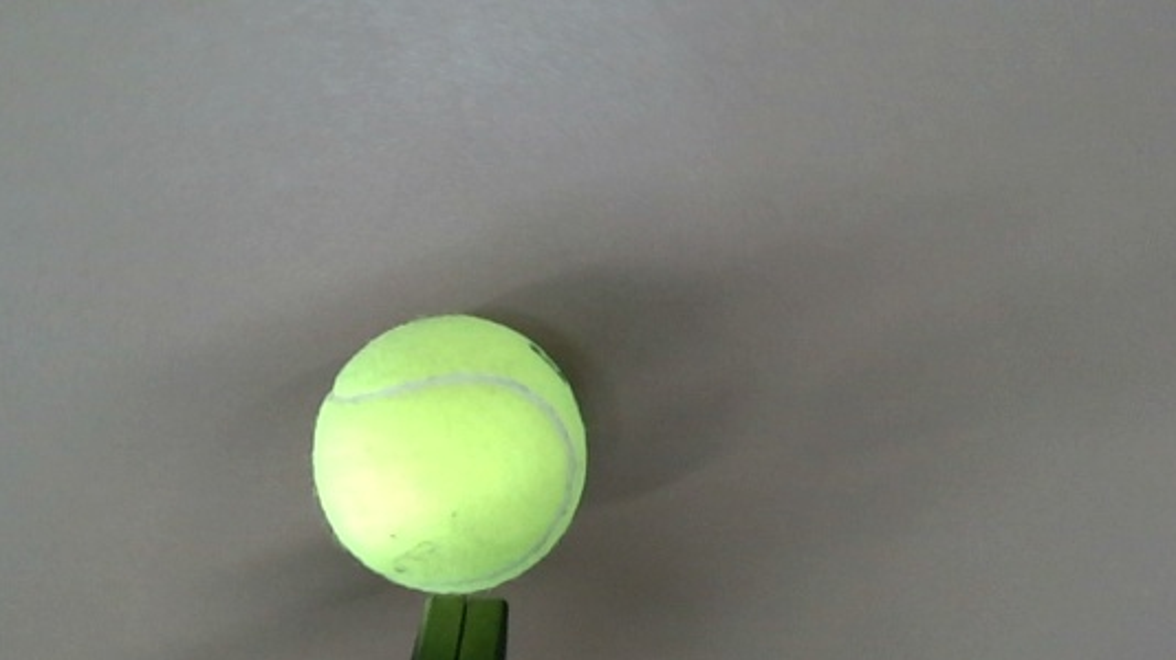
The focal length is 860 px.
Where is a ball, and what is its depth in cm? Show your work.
Location: (450, 449)
Edge pixels: (311, 454), (586, 454)
Apparent span = 586 - 311 = 275 px
True span: about 6.3 cm
Depth = focal length * true span / apparent span = 860 * 6.3 / 275 = 19.7 cm
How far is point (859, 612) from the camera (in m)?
0.246
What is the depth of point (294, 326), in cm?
22.9
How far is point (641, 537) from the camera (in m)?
0.241
